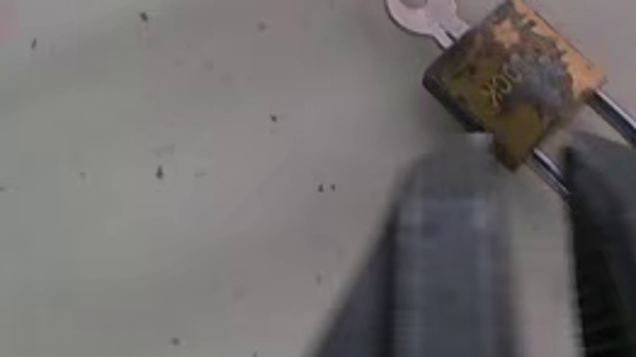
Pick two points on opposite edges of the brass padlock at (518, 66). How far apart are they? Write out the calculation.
Actual span ~ 2.3 cm
Endpoints: (465, 123), (554, 30)
Span in pixels = sqrt((554 - 465)**2 + (123 - 30)**2) = 129 px
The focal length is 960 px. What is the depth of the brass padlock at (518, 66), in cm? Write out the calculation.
Depth = focal length * actual span / span in pixels = 960 * 2.3 / 129 = 17.1 cm
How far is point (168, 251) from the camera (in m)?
0.15
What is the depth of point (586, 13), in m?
0.18
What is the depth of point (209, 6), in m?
0.17
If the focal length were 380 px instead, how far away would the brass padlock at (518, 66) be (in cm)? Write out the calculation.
Depth = focal length * actual span / span in pixels = 380 * 2.3 / 129 = 6.8 cm
